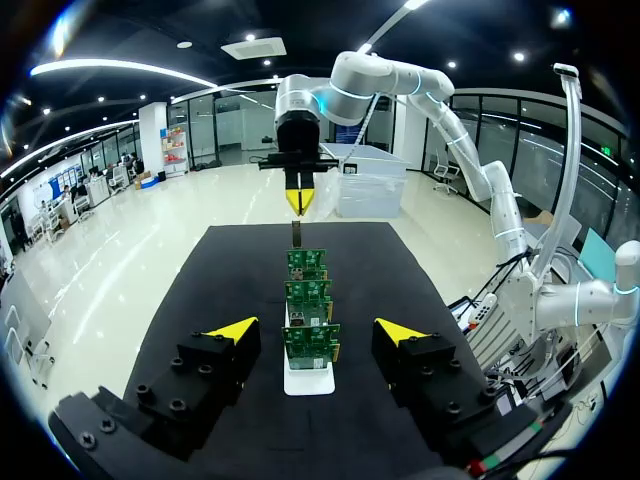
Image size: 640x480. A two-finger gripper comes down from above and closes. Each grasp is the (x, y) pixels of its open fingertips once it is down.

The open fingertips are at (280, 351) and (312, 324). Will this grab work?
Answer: Yes

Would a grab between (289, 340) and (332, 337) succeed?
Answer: No

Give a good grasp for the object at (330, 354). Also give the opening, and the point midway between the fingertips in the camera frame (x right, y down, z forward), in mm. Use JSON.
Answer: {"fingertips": [[278, 340], [343, 336]], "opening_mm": 79, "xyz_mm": [-14, 115, 234]}

